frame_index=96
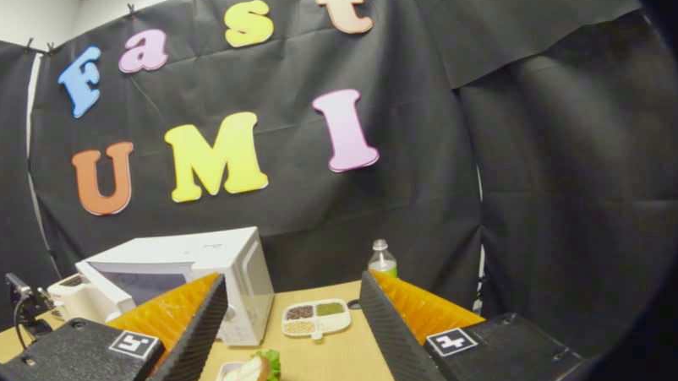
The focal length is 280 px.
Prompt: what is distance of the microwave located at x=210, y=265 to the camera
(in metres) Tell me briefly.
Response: 0.445 metres, roughly.

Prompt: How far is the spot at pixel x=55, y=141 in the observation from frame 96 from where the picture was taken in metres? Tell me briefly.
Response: Approximately 0.606 metres.

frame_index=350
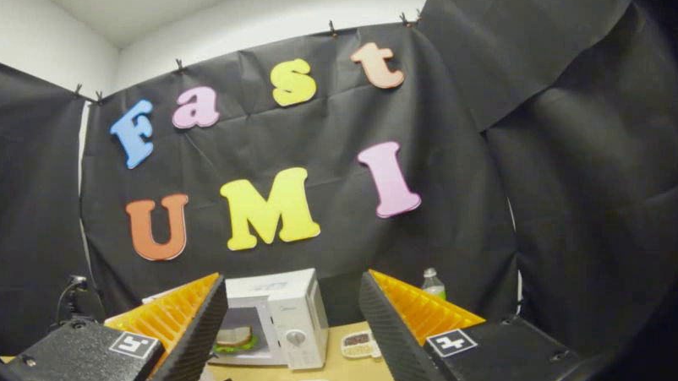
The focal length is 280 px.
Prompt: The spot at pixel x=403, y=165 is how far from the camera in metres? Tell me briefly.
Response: The spot at pixel x=403, y=165 sits about 0.988 metres away.

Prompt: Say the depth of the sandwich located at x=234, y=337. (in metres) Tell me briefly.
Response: Estimated at 0.596 metres.

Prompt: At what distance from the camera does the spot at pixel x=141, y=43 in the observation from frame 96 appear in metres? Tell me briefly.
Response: I'd estimate 0.723 metres.

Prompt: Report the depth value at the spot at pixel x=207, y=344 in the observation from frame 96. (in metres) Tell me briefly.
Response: It's roughly 0.093 metres from the lens.

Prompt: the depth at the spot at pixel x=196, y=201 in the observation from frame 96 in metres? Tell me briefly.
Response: Estimated at 0.815 metres.

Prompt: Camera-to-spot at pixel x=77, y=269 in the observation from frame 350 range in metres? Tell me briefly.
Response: Depth: 0.693 metres.

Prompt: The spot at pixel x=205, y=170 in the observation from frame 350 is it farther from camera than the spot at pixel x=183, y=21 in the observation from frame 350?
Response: no

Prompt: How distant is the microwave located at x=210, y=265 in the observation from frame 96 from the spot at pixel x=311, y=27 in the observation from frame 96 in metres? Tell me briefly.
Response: 0.954 metres

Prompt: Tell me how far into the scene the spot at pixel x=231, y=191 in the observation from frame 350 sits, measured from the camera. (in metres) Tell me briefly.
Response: Estimated at 0.991 metres.

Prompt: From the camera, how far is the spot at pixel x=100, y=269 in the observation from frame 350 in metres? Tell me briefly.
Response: Maybe 0.758 metres.

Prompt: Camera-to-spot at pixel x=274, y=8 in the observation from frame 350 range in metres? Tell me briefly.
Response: Roughly 1.530 metres from the viewpoint.

